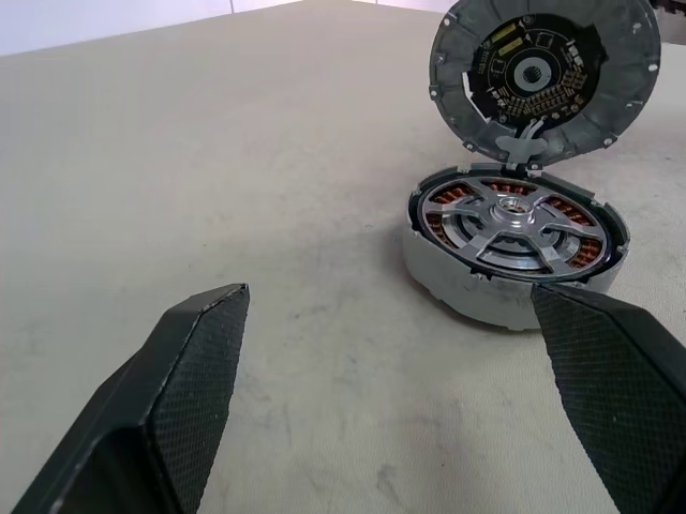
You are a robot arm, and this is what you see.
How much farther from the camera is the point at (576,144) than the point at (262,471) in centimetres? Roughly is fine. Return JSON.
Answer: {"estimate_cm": 6}
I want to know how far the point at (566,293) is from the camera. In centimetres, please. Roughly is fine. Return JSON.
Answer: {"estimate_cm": 9}
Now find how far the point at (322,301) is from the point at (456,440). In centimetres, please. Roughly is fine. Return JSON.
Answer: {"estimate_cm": 8}
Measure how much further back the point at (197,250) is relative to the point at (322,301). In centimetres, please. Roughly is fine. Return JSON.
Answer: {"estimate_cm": 3}
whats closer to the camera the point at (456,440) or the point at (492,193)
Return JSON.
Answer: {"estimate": "point at (456,440)"}
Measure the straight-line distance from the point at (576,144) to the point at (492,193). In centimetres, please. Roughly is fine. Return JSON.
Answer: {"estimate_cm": 4}
